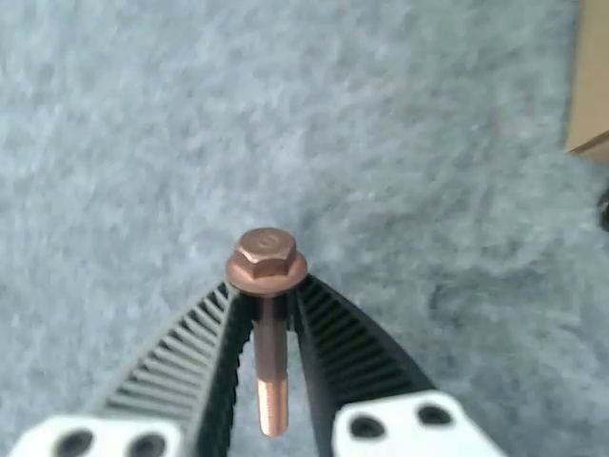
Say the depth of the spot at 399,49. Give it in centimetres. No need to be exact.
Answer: 20
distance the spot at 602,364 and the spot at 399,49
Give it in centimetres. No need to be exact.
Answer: 16
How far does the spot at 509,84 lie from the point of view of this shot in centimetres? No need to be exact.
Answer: 19
